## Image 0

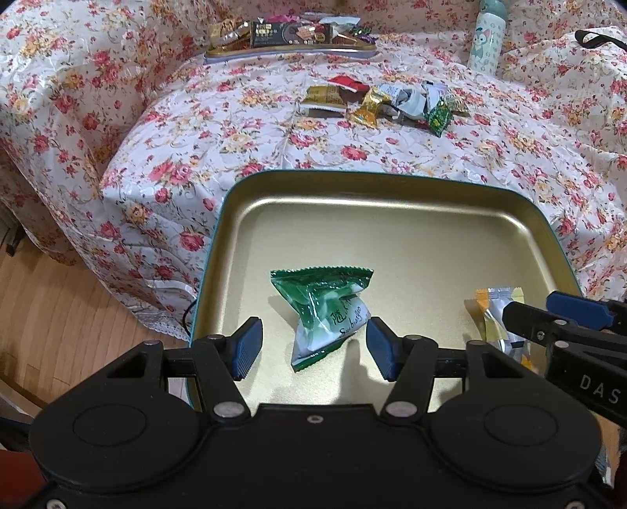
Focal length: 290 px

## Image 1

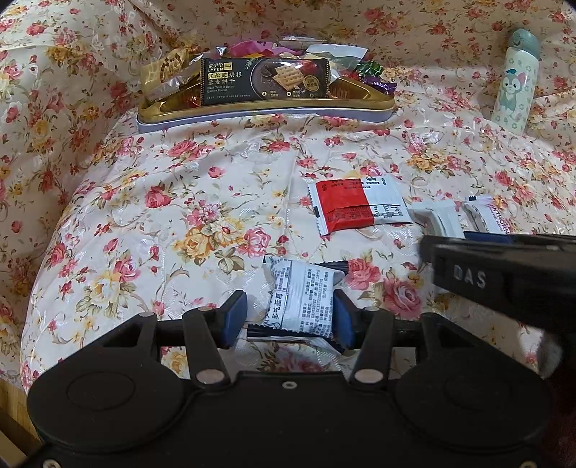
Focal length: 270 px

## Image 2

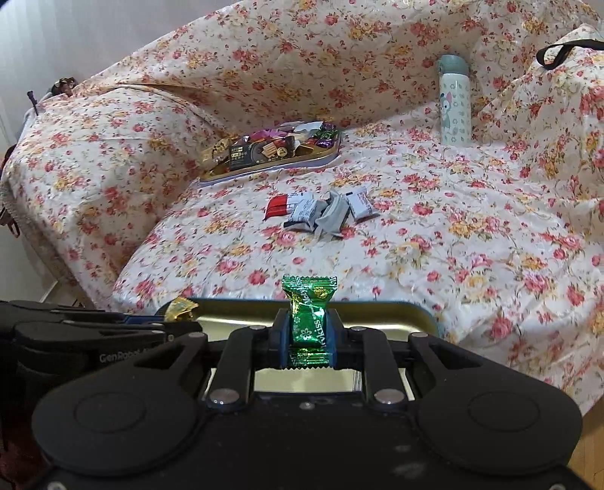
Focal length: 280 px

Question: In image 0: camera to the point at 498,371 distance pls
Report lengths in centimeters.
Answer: About 7.5 cm

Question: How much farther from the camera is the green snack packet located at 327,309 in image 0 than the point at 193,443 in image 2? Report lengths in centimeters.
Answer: 13.8 cm

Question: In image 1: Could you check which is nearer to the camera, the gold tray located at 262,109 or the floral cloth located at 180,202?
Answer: The floral cloth

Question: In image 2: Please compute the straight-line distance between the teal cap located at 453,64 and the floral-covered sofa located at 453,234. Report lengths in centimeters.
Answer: About 35.9 cm

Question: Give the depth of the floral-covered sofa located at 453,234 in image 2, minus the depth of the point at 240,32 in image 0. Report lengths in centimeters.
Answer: -8.3 cm

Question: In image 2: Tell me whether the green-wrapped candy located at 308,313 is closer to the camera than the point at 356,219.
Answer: Yep

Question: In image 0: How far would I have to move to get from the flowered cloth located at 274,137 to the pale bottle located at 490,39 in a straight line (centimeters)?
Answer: About 50.4 cm

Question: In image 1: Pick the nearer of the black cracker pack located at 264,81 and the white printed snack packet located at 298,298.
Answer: The white printed snack packet

